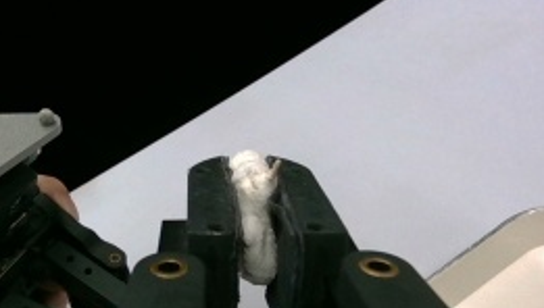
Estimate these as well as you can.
[request] Tell me how far into the scene point x=453, y=202 sits, measured from the camera. In centimetres, please. Roughly is fine.
[reply] around 27 cm
[request] Which is closer to where the photo was taken from, point x=288, y=103 or point x=461, y=69?
[reply] point x=461, y=69
[request] Quick one: depth of point x=507, y=142? In centimetres, please. Roughly is fine.
[reply] around 30 cm
